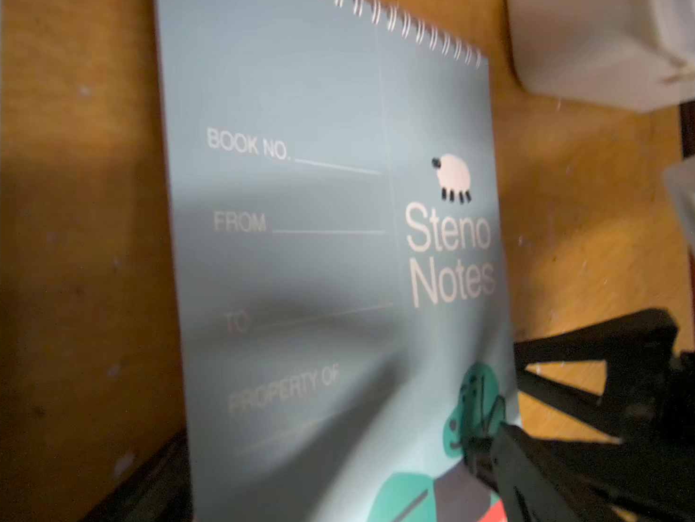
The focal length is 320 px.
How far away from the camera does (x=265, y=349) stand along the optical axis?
0.291ft

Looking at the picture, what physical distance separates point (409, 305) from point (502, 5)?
7.40 inches

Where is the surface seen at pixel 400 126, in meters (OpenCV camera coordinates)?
(0.021, -0.050, 0.125)

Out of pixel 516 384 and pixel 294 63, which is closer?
pixel 294 63

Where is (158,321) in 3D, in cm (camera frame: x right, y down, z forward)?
(-5.3, 1.6, 8.8)

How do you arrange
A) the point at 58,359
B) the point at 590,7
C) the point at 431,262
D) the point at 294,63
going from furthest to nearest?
the point at 590,7, the point at 431,262, the point at 294,63, the point at 58,359

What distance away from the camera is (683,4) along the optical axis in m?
0.144

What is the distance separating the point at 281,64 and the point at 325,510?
0.129 metres

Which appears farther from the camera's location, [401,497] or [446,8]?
[446,8]

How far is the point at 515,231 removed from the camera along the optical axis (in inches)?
7.72

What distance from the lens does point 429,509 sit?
12.1cm

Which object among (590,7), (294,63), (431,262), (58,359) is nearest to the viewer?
(58,359)

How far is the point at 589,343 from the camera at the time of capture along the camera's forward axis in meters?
0.160

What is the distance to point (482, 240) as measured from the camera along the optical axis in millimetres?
153

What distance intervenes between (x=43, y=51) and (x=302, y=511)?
131 millimetres

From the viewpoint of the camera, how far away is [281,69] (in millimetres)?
97

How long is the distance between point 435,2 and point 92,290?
0.599ft

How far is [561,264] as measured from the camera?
0.231 meters

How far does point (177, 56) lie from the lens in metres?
0.081

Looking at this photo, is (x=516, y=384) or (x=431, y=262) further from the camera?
(x=516, y=384)

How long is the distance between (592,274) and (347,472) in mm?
259

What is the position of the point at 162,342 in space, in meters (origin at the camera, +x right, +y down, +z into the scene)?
(-0.052, 0.022, 0.088)

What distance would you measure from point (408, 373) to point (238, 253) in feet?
0.248
